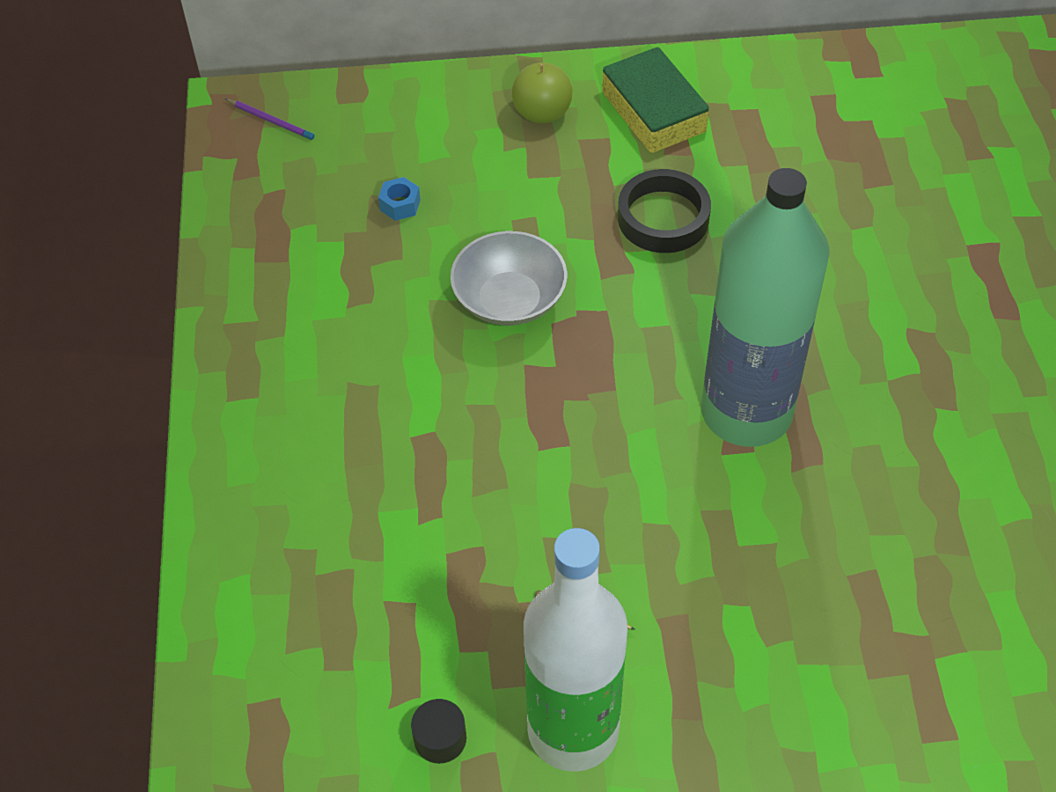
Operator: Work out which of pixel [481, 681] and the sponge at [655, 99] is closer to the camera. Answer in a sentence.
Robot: Between pixel [481, 681] and the sponge at [655, 99], the one that comes first in depth is pixel [481, 681].
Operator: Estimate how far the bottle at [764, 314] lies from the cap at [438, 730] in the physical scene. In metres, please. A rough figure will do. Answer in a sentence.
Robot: The distance of the cap at [438, 730] from the bottle at [764, 314] is about 0.4 m.
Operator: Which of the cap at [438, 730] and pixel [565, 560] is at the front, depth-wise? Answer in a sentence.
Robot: Looking at the cap at [438, 730] and pixel [565, 560], what sits nearer the lens is pixel [565, 560].
